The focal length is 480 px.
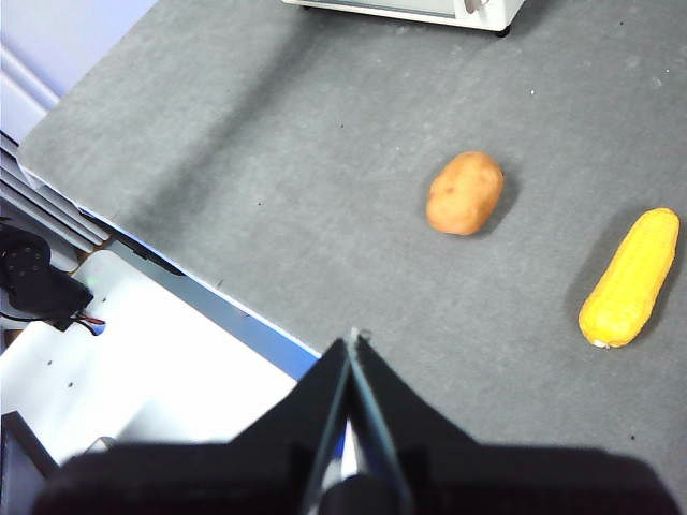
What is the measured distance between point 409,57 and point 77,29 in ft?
3.909

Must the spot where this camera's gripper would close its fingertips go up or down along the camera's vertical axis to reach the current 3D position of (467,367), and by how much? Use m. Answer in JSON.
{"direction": "down", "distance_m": 0.071}

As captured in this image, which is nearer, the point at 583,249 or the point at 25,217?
the point at 583,249

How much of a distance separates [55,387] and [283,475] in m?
0.594

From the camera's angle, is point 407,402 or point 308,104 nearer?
point 407,402

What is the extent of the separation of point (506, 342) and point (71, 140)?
73.0 centimetres

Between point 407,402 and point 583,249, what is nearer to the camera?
point 407,402

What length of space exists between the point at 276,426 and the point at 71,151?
821mm

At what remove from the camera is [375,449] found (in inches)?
3.58

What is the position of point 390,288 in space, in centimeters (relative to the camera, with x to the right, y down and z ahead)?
(3.8, 3.2, 47.9)

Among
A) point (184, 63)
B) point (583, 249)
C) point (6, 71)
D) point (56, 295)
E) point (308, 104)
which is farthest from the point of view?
point (6, 71)

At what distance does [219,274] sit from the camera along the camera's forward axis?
21.76 inches

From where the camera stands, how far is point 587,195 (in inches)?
18.13

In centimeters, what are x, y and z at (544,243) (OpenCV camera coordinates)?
(17.9, -1.2, 45.2)

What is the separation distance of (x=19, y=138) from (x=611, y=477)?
1720 millimetres

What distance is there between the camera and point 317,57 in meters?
0.683

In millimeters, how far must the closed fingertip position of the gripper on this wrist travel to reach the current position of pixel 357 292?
354

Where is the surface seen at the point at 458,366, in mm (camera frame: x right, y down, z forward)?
(93, 97, 423)

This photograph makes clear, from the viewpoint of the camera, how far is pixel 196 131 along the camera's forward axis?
689mm

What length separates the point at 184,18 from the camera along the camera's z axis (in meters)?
0.846

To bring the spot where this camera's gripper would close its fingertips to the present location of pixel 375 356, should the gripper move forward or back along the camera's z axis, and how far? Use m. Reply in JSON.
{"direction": "back", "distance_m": 0.018}

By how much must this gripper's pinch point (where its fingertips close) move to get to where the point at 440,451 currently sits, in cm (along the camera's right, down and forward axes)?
(1.1, -0.3, -7.6)

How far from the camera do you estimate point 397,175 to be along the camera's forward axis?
54.4 cm

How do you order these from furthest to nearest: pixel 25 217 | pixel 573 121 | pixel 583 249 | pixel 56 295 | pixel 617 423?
pixel 25 217
pixel 56 295
pixel 573 121
pixel 583 249
pixel 617 423

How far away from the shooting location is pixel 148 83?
785 mm

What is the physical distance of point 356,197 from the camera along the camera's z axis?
546 millimetres

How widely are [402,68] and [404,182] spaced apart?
0.181m
